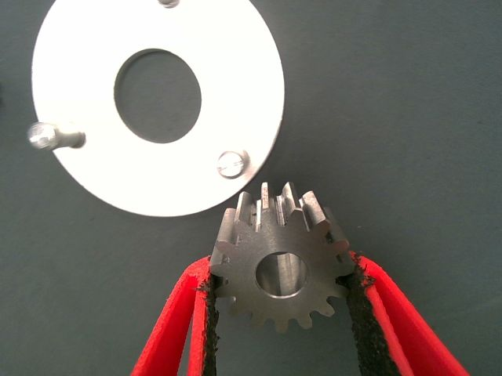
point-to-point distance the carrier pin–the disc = 8cm
